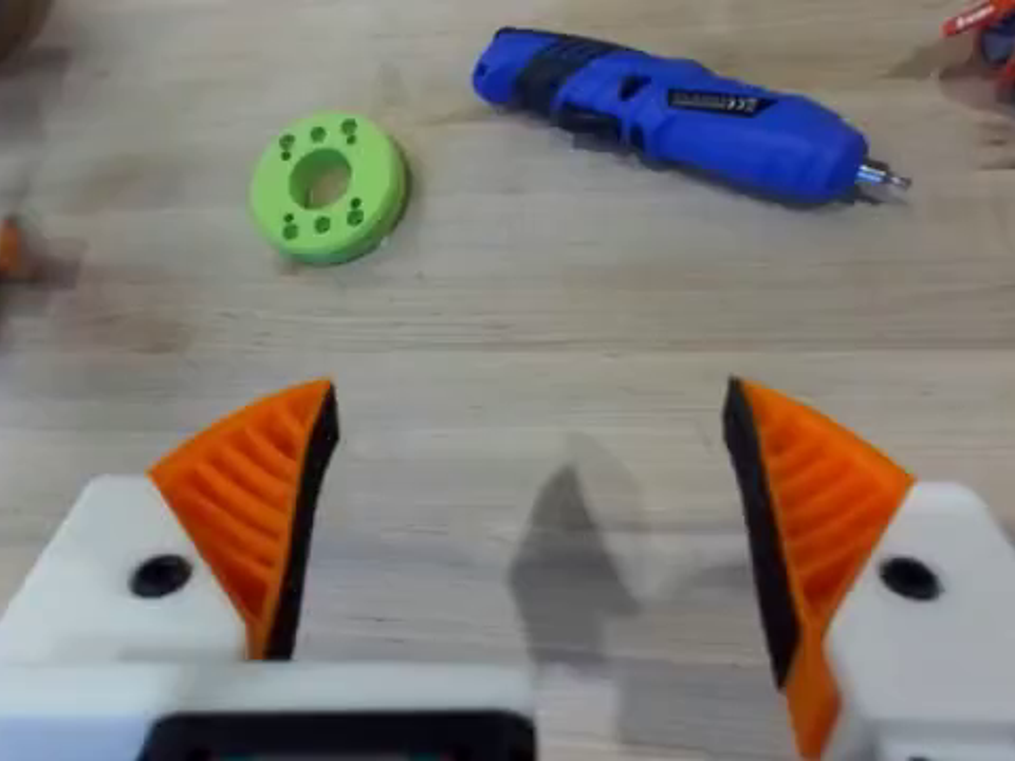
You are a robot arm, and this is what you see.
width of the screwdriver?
0.049m.

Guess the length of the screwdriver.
0.224m.

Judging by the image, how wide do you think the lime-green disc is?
0.087m.

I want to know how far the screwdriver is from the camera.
0.364m.

